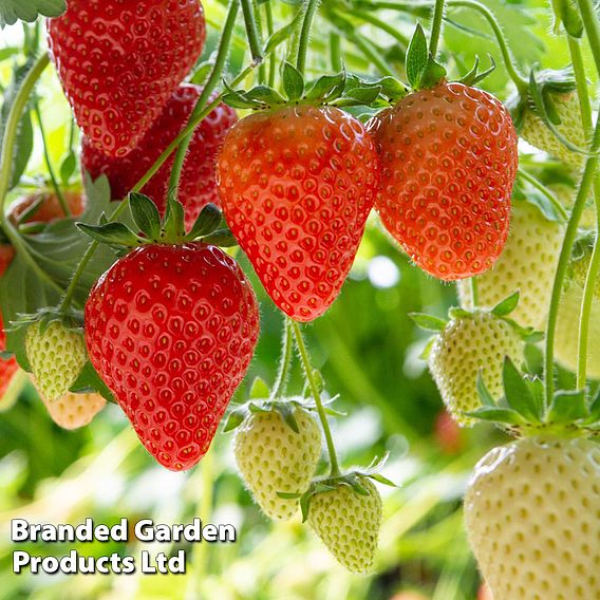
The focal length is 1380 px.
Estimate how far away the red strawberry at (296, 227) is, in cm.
27.1
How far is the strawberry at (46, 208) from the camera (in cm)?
41.6
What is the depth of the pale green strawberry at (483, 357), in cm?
34.3
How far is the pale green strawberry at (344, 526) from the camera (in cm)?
32.3
